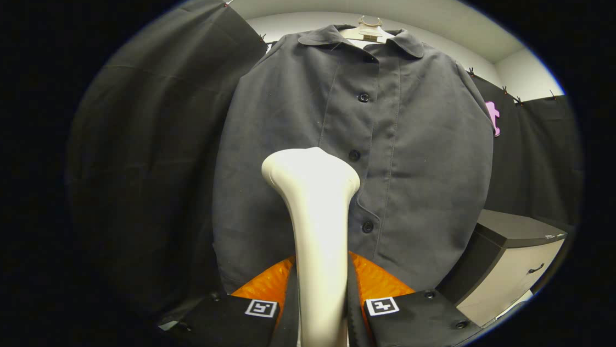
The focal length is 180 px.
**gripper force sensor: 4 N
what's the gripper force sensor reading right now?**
4 N

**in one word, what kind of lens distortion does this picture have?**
fisheye

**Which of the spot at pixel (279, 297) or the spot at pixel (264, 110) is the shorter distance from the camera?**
The spot at pixel (279, 297).

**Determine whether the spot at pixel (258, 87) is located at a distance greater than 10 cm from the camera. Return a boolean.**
True

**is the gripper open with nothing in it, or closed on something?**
it's closed around something.

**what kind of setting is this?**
it's an indoor space with black cloth hung up around the walls.

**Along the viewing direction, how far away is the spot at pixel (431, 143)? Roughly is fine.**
Roughly 21 cm.

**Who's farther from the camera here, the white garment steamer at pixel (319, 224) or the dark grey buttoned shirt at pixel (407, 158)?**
The dark grey buttoned shirt.

